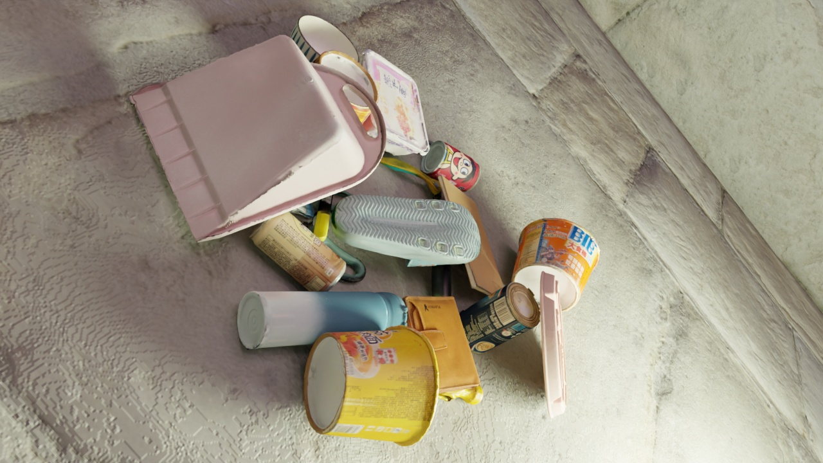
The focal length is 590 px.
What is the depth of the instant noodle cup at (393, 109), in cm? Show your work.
Opposite edges: (374, 51), (401, 155)
Actual size ≈ 18.3 cm
Apparent size = √((401 − 374)² + (155 − 51)²) = 107 px
Distance from the camera = focal length × actual size ÷ apparent size = 590 × 18.3 ÷ 107 = 100.9 cm
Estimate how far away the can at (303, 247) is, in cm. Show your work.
Opposite edges: (264, 221), (334, 284)
Actual size ≈ 11.9 cm
Apparent size = √((334 − 264)² + (284 − 221)²) = 94 px
Distance from the camera = focal length × actual size ÷ apparent size = 590 × 11.9 ÷ 94 = 74.7 cm
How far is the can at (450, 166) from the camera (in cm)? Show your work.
Opposite edges: (426, 153), (476, 183)
Actual size ≈ 10.6 cm
Apparent size = √((476 − 426)² + (183 − 153)²) = 58 px
Distance from the camera = focal length × actual size ÷ apparent size = 590 × 10.6 ÷ 58 = 107.8 cm
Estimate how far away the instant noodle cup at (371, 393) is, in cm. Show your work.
Opposite edges: (303, 385), (439, 385)
Actual size ≈ 15.4 cm
Apparent size = 439 − 303 = 136 px
Distance from the camera = focal length × actual size ÷ apparent size = 590 × 15.4 ÷ 136 = 66.8 cm
